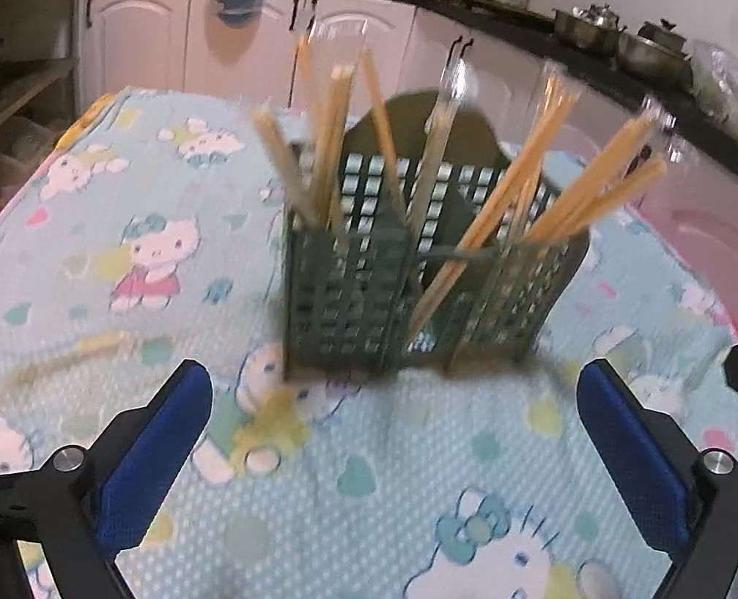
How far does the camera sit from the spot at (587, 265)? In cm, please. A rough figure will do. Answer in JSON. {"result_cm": 44}
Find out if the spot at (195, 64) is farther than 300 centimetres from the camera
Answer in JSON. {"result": false}
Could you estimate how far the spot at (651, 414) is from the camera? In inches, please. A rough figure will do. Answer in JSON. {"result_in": 3}
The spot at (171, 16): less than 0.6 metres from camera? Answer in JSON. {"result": false}
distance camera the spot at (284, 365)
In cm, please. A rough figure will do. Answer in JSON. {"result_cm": 27}
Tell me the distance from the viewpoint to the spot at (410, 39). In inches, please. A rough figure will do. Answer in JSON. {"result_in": 58}
